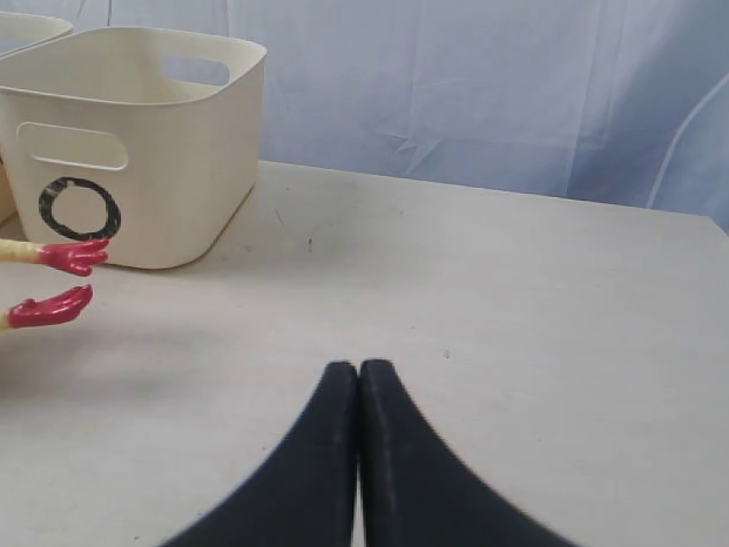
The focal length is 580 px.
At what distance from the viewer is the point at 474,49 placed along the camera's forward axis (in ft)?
2.311

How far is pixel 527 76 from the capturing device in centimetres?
71.2

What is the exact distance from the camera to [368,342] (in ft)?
1.412

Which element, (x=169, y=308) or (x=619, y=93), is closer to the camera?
(x=169, y=308)

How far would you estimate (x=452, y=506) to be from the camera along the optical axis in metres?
0.069

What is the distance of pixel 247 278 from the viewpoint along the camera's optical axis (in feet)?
1.588

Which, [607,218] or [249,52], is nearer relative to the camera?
[249,52]

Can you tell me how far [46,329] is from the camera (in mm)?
409

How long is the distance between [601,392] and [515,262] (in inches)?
6.62

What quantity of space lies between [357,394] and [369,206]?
0.531m

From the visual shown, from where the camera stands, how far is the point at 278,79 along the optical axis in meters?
0.772

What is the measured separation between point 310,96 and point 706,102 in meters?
0.491

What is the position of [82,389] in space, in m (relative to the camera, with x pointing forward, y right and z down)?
(0.367, -0.176, 0.072)

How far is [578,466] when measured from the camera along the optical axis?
0.355 meters

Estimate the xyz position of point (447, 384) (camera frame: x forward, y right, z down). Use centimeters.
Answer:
(40.2, 5.7, 7.6)

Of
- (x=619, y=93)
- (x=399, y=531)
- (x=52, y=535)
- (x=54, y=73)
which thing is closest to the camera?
(x=399, y=531)

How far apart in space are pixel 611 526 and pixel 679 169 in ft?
1.861

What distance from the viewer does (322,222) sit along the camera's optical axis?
22.81 inches

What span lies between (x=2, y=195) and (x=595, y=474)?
507 mm

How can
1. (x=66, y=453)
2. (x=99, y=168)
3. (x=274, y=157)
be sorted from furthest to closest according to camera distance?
(x=274, y=157) → (x=99, y=168) → (x=66, y=453)

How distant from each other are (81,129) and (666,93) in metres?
0.647

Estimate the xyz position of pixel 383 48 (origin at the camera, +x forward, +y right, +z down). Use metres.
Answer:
(0.725, 0.024, -0.285)

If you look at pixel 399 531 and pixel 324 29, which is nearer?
pixel 399 531
